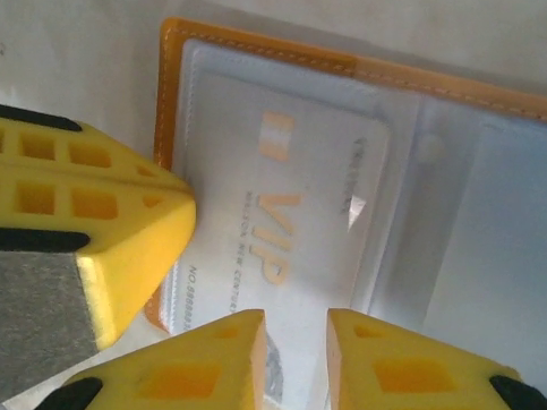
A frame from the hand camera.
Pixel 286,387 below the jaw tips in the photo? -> Yes.
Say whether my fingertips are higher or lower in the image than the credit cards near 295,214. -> Lower.
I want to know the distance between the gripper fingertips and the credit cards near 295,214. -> Roughly 29 mm.
